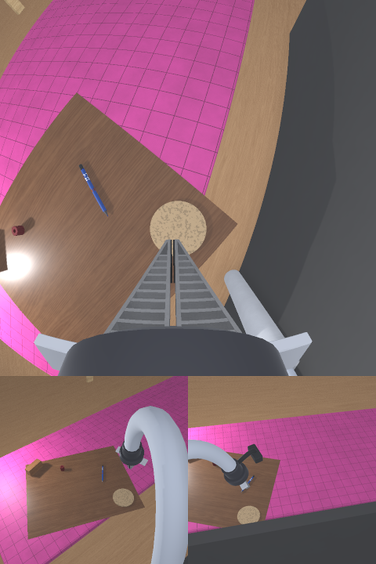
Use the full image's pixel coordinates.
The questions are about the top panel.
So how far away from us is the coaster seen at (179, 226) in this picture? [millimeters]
347 millimeters.
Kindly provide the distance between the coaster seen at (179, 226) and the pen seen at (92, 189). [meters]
0.17 meters.
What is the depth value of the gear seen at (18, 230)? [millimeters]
334 millimeters.
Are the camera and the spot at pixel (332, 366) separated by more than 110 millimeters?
Yes.
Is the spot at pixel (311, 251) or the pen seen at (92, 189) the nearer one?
The pen seen at (92, 189).
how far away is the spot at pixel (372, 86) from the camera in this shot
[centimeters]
33 centimeters.
